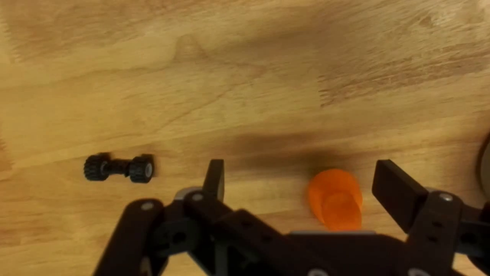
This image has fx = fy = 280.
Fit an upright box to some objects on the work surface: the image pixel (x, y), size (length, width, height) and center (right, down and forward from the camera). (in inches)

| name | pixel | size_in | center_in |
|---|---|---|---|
| black toy wheel axle | [98, 167] | [2.0, 0.7, 0.8] | [-3.8, 0.9, 8.8] |

